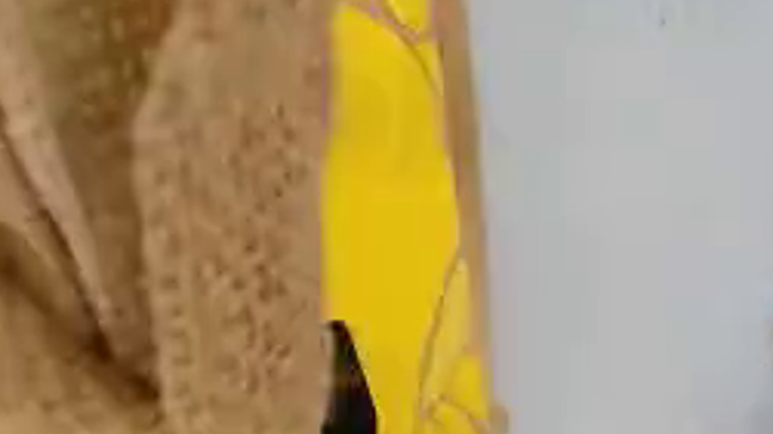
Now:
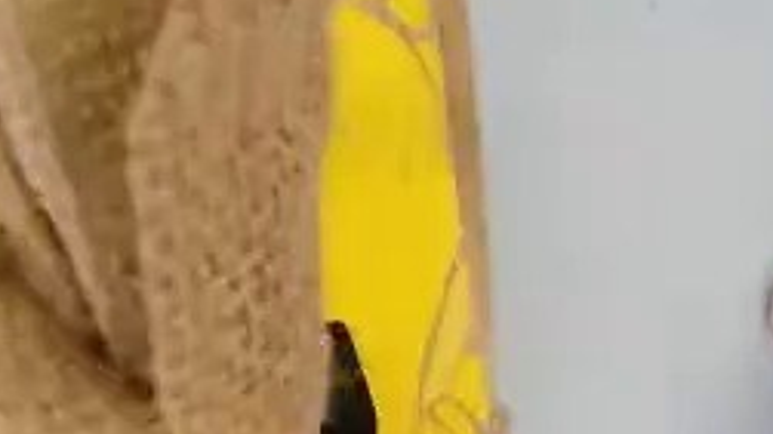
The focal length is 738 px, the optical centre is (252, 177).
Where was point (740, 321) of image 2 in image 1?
[752, 351]
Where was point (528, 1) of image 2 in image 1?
[527, 18]
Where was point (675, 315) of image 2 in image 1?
[684, 347]
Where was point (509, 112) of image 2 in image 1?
[508, 135]
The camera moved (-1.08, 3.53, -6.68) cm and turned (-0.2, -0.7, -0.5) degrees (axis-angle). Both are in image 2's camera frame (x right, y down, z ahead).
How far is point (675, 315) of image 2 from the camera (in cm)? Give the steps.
Match in image 1: (684, 347)
Lens distortion: small
Corrected for the turn = (684, 347) rotated by (0.2, 0.7, 0.5) degrees = (694, 349)
Disparity in y = 349 - 315 = 34 px
Pixels from centre = 349 - 177 = 172 px
Depth = (focal length * move down - pixels from centre * move ahead) / disparity = (738 * 3.53 - 172 * (-6.68)) / 34 = (2605.14 - (-1148.96)) / 34 = 3754.1 / 34 = 110.4 cm
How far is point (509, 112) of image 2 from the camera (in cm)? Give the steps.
Match in image 1: (508, 135)
Lens distortion: small
Corrected for the turn = (508, 135) rotated by (0.2, 0.7, 0.5) degrees = (519, 135)
Disparity in y = 135 - 112 = 23 px
Pixels from centre = 135 - 177 = -42 px
Depth = (focal length * move down - pixels from centre * move ahead) / disparity = (738 * 3.53 - (-42) * (-6.68)) / 23 = (2605.14 - 280.56) / 23 = 2324.58 / 23 = 101.1 cm
